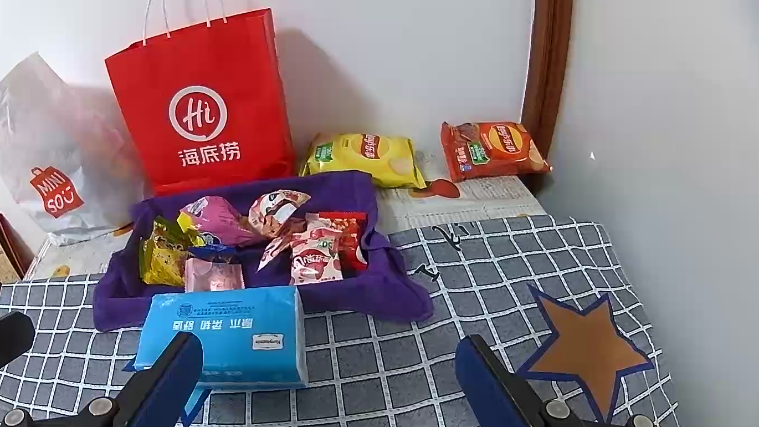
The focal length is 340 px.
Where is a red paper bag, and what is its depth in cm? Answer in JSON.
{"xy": [198, 92], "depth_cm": 39.6}
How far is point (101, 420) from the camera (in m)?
0.061
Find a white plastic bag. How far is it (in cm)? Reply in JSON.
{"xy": [68, 162], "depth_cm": 37.9}
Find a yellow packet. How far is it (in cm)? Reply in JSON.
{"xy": [385, 157], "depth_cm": 51.5}
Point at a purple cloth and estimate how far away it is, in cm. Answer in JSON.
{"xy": [382, 290], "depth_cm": 34.0}
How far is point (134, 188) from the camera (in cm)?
48.7
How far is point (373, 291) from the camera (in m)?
0.341
